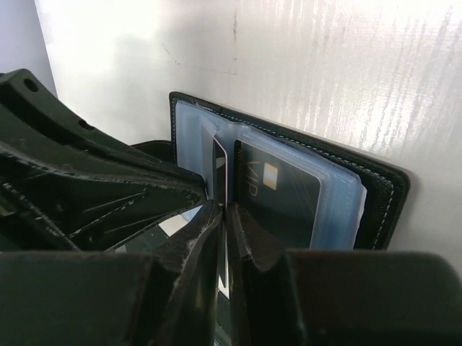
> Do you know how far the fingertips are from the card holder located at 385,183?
Close to 0.078m.
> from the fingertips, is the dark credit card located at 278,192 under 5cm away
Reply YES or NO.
YES
